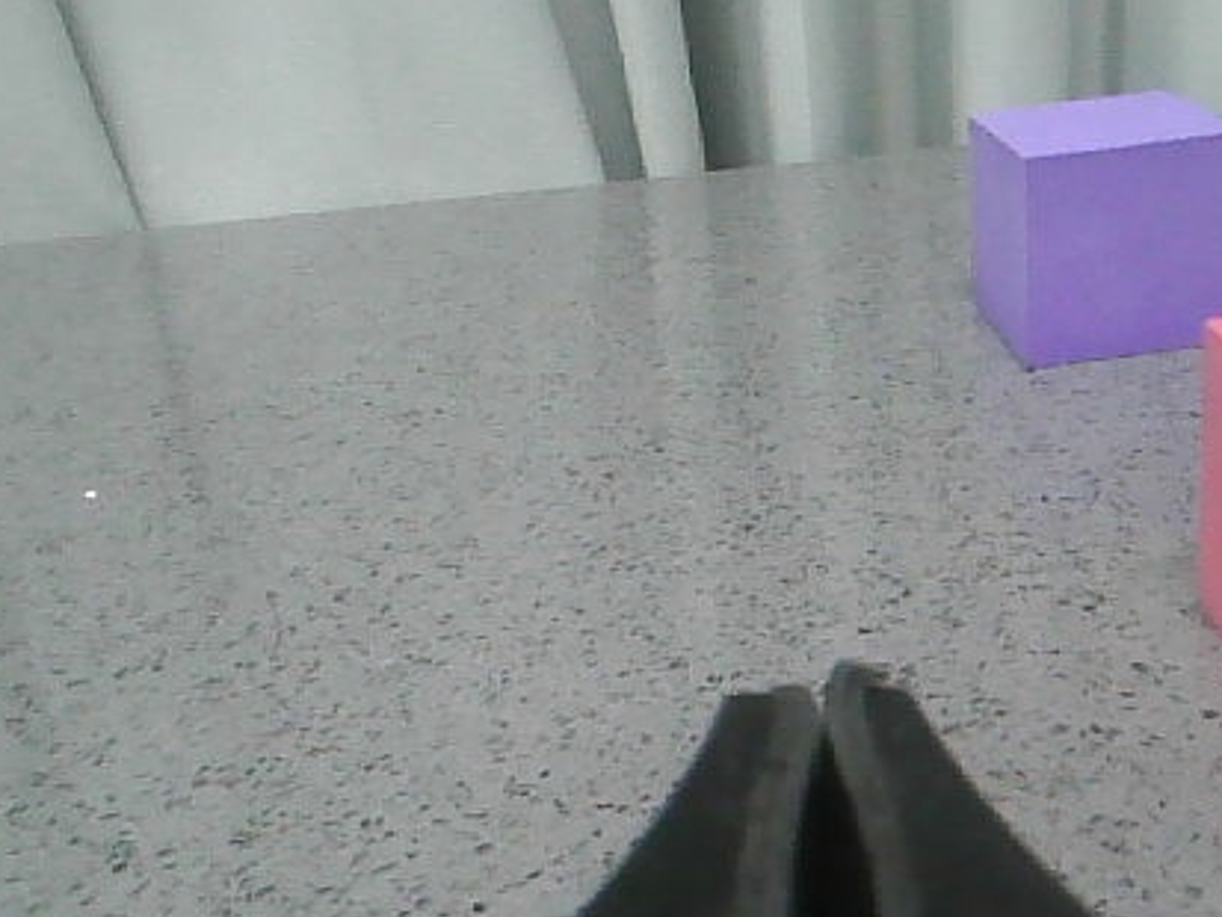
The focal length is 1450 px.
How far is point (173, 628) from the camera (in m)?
0.311
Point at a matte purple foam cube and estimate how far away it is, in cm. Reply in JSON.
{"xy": [1111, 196], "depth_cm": 38.3}
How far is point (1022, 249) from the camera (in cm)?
39.1
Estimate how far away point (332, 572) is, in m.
0.328
